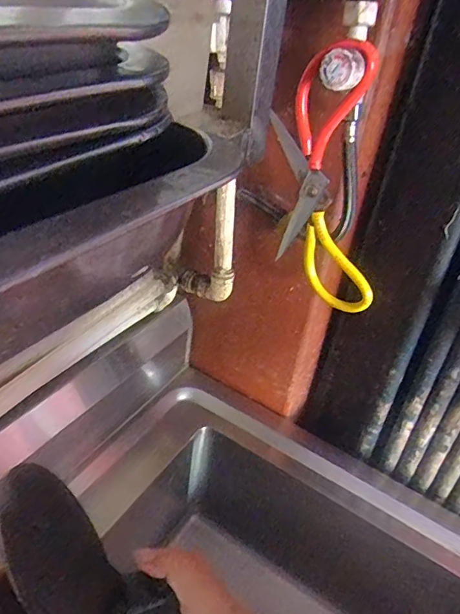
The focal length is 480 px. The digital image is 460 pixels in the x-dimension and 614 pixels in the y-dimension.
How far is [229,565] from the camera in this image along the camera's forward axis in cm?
74.2

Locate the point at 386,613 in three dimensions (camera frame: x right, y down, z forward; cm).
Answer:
(20.0, 39.1, 60.7)

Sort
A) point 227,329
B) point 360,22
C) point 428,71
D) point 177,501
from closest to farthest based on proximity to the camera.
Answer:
1. point 360,22
2. point 428,71
3. point 227,329
4. point 177,501

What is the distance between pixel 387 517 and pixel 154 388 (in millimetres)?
375

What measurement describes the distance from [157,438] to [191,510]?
0.127 metres

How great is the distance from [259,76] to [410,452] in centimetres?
52.4

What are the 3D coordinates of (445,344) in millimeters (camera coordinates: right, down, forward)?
(246, 43, 542)

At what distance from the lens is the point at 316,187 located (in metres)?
0.447

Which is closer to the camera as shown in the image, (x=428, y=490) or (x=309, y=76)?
(x=309, y=76)

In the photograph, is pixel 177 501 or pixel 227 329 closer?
pixel 227 329

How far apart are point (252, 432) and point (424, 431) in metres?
0.226

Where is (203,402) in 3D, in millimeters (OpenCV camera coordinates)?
(-39, 139, 688)

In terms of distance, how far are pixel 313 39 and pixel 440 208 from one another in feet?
0.717

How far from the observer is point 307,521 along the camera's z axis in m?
0.634

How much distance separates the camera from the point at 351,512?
595 millimetres

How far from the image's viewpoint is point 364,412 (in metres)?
0.667

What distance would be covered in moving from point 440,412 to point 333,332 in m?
0.195

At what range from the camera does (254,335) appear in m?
0.649

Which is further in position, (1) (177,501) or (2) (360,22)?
(1) (177,501)

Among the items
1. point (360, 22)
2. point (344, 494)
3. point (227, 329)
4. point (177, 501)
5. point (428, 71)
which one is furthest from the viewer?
point (177, 501)

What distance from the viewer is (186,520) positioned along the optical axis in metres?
0.767

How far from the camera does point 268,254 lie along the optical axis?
0.582 meters

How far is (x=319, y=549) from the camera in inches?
25.11
